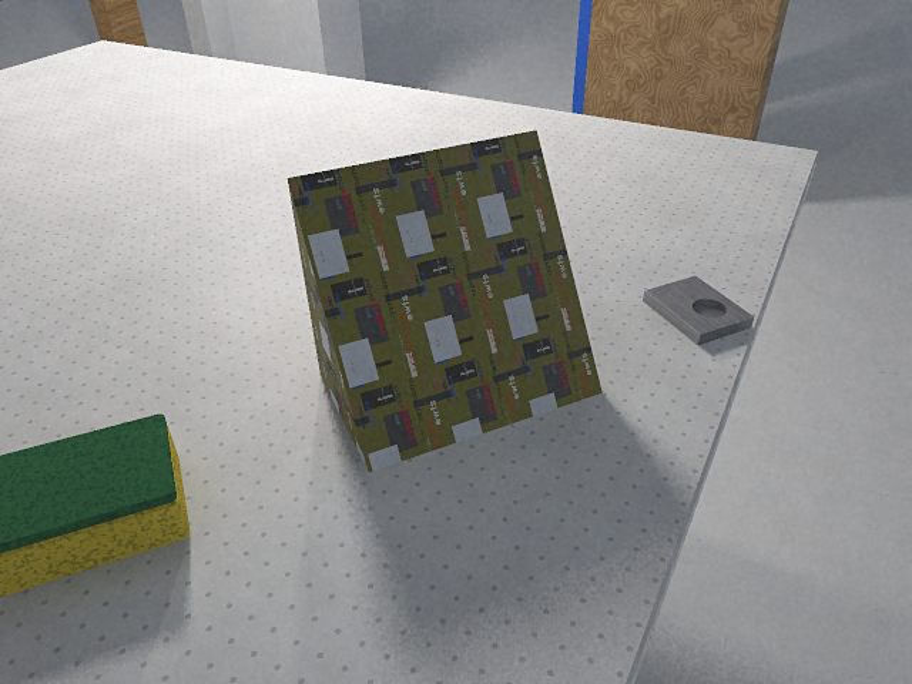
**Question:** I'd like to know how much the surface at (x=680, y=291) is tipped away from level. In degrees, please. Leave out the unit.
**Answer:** 0

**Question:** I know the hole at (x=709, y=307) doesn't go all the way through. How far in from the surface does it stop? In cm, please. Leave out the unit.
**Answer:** 0.5

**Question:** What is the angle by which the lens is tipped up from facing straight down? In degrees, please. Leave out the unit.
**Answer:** 53

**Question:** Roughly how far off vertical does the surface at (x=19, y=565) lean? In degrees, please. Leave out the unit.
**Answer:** 0

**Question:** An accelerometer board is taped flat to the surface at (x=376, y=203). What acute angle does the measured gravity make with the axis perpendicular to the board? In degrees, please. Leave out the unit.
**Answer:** 55

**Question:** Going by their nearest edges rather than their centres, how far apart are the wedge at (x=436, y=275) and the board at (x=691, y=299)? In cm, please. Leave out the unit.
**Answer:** 8.6

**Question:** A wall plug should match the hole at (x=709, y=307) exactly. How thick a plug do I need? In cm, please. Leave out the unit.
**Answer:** 2.4

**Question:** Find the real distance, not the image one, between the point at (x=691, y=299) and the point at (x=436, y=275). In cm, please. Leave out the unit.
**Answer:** 20.9

